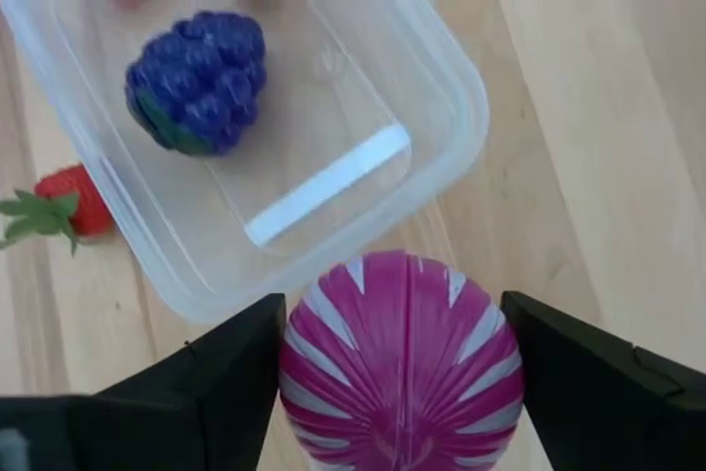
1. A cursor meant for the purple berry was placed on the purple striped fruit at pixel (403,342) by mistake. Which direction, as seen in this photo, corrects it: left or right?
left
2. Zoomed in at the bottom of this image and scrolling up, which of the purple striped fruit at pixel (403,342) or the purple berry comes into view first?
the purple striped fruit
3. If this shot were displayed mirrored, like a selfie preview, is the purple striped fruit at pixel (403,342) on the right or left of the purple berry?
left
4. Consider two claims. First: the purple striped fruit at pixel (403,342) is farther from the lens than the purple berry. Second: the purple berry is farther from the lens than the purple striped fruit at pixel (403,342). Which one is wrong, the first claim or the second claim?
the first claim
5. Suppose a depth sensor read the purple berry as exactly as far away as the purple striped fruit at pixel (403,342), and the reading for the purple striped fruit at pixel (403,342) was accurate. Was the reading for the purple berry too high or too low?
too low
